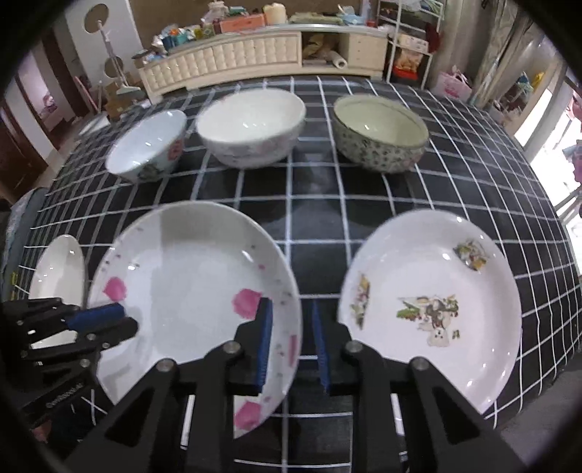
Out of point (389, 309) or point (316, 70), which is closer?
point (389, 309)

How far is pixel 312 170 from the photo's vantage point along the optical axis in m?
0.224

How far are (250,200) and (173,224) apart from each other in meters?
0.077

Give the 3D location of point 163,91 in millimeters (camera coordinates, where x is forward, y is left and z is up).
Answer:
(1143, 950, 1151)

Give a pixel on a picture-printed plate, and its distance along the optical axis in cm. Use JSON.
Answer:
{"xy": [432, 309], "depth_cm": 14.9}

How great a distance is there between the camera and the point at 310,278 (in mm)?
174

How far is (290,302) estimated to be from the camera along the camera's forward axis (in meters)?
0.135

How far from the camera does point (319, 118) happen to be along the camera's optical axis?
0.885 feet

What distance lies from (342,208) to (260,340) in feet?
0.498

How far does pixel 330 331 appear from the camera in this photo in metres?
0.089

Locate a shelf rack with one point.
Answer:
(411, 43)

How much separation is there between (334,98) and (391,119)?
13.1 centimetres

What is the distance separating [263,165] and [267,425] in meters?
0.226

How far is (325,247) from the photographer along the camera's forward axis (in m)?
0.185

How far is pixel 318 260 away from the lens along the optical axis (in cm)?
18.1

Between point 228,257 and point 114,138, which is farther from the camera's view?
point 114,138

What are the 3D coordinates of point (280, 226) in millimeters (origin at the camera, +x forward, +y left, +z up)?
(196, 9, 18)

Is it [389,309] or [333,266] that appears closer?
[389,309]

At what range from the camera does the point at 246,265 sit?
0.550ft
